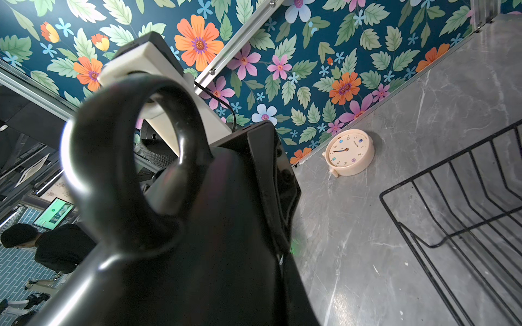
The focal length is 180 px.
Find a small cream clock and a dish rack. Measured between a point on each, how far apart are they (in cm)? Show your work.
Small cream clock: pixel (348, 154), depth ≈ 49.3 cm
Dish rack: pixel (455, 206), depth ≈ 31.6 cm
Difference in the image plane ≈ 14.2 cm
Depth difference = 49.3 - 31.6 = 17.7 cm
Total distance = sqrt(difference in the image plane^2 + depth difference^2) = sqrt(14.2^2 + 17.7^2) = 22.7 cm
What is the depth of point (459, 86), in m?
0.425
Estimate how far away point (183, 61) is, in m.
0.497
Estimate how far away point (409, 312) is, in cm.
28.6
